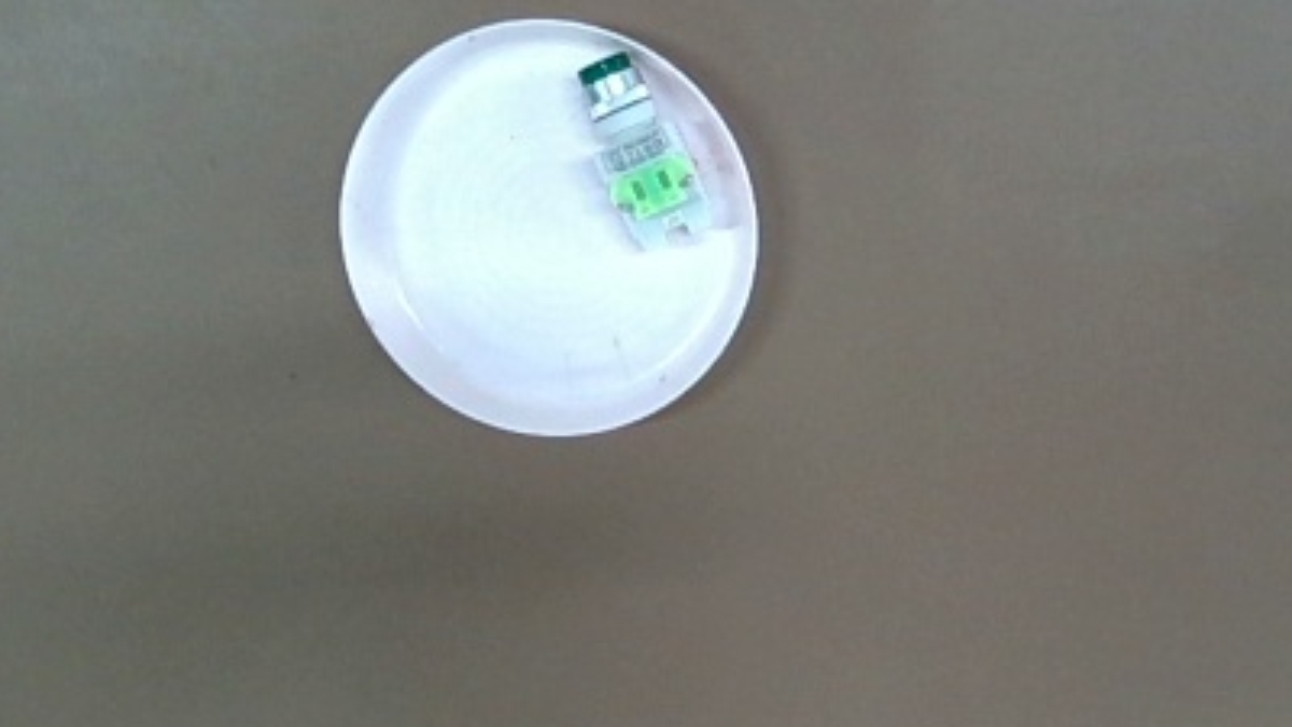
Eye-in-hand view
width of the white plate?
Roughly 18.6 cm
